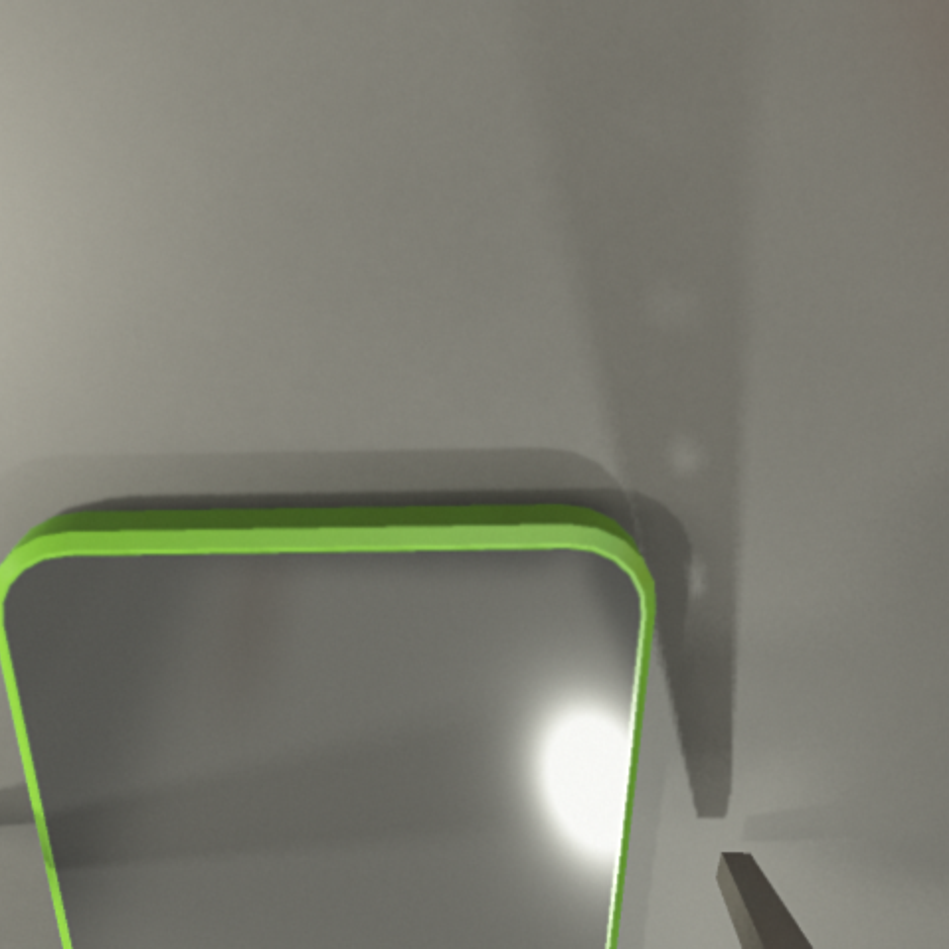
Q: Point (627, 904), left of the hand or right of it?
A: right
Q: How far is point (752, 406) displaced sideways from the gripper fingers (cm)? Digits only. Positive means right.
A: 4.7
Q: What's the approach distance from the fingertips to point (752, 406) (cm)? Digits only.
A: 0.5
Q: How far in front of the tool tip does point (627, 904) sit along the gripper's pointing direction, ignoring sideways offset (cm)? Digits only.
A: 0.6
